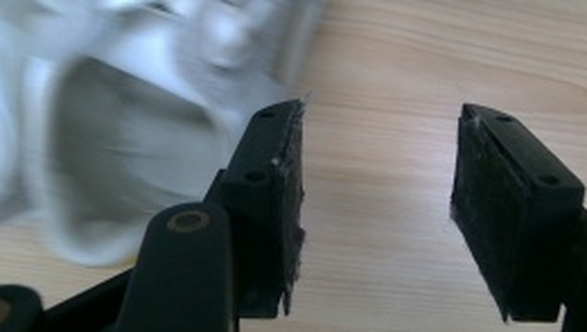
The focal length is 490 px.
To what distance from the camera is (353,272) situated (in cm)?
20.2

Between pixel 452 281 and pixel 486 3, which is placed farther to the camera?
pixel 452 281

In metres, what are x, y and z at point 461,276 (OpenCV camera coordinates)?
(0.070, 0.046, 0.202)

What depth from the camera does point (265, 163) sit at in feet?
0.261

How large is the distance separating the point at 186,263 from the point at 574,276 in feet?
0.180

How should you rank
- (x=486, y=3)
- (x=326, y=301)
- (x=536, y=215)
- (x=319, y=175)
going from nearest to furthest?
(x=536, y=215) → (x=486, y=3) → (x=319, y=175) → (x=326, y=301)

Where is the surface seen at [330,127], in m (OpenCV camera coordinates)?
(0.014, -0.014, 0.179)

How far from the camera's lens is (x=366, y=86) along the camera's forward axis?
174 mm

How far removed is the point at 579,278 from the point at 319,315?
15.2 cm

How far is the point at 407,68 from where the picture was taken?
0.170 metres

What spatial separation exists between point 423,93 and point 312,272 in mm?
84

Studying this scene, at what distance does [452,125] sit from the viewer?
17.6 centimetres

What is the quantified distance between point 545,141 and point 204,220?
14.9cm

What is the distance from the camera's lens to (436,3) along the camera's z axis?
163mm

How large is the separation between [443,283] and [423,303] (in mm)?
12

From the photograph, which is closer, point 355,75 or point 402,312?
point 355,75

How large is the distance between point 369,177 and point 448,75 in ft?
0.157

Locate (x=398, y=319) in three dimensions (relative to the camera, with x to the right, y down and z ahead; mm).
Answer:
(45, 64, 209)

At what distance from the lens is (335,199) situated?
0.189 meters

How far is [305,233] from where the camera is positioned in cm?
19.6

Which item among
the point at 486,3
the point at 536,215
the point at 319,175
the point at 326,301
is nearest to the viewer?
the point at 536,215

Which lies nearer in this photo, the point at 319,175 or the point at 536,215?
the point at 536,215

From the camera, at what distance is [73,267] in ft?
0.704
